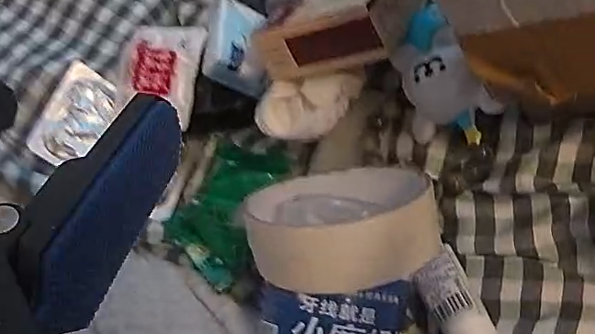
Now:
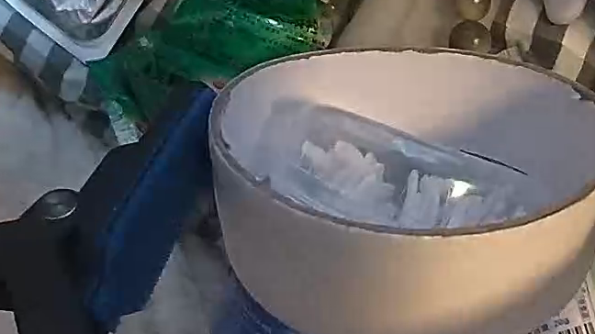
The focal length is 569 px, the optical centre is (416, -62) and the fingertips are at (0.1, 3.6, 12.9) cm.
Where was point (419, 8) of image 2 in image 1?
[344, 150]
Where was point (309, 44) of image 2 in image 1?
[288, 177]
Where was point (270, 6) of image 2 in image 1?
[266, 166]
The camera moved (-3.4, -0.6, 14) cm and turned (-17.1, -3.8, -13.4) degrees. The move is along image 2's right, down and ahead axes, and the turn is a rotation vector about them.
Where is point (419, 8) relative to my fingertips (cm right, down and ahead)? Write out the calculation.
Match in image 1: (344, 150)
Lens distortion: too large to triangulate
Estimated depth: about 16.8 cm
Right of the camera = (x - centre x) * depth / focal length = (419 - 416) * 16.8 / 569 = 0.1 cm
Down from the camera = (y - centre y) * depth / focal length = (8 - (-62)) * 16.8 / 569 = 2.1 cm
From the fingertips = (right, down, depth) - fingertips = (0.1, 2.1, 16.8) - (0.1, 3.6, 12.9) = (0.0, -1.5, 3.9) cm
Between the fingers? no
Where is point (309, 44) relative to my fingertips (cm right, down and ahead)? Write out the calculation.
Match in image 1: (288, 177)
Lens distortion: too large to triangulate
Estimated depth: about 16.1 cm
Right of the camera = (x - centre x) * depth / focal length = (309 - 416) * 16.1 / 569 = -3.0 cm
Down from the camera = (y - centre y) * depth / focal length = (44 - (-62)) * 16.1 / 569 = 3.0 cm
From the fingertips = (right, down, depth) - fingertips = (-3.0, 3.0, 16.1) - (0.1, 3.6, 12.9) = (-3.1, -0.6, 3.2) cm
Between the fingers? no
